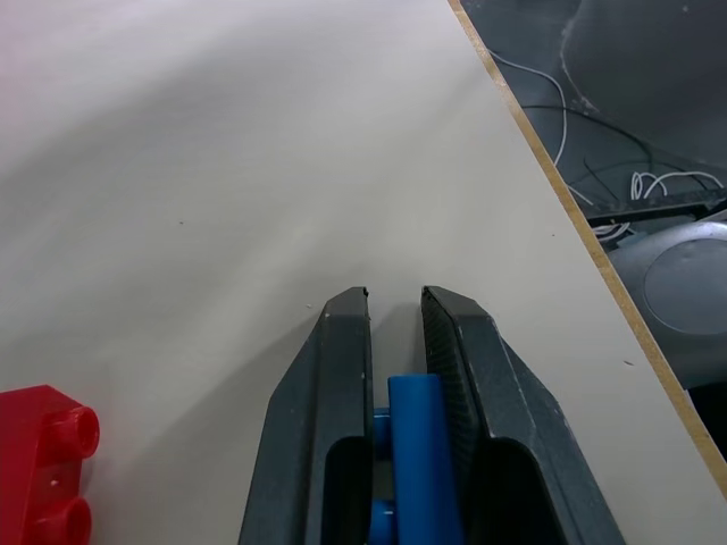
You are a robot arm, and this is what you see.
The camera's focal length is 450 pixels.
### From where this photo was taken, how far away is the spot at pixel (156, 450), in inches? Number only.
3.4

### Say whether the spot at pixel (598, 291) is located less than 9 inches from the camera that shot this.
Yes

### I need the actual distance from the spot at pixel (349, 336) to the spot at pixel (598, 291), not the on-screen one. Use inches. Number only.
2.6

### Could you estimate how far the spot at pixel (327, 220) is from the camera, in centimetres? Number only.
12.1

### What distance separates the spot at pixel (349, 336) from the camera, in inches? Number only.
3.0

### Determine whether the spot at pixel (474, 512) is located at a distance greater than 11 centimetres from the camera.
No

